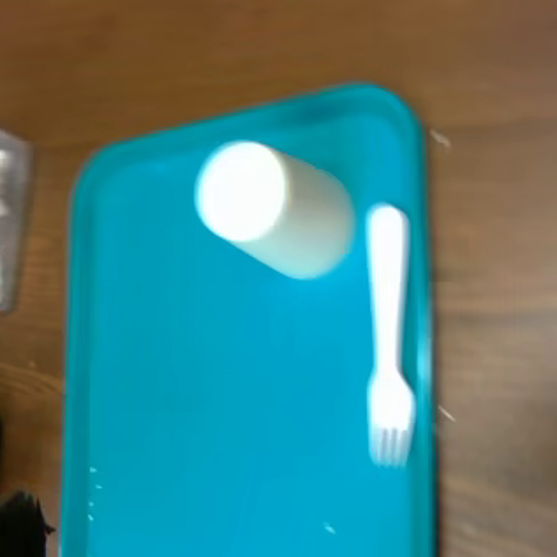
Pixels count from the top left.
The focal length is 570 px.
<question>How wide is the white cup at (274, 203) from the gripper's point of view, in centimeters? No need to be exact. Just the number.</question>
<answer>6</answer>
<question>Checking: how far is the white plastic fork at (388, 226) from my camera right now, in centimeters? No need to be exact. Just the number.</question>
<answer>36</answer>
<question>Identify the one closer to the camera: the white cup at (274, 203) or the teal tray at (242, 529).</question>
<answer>white cup</answer>
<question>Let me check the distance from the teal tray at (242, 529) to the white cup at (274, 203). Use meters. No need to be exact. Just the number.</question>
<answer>0.23</answer>
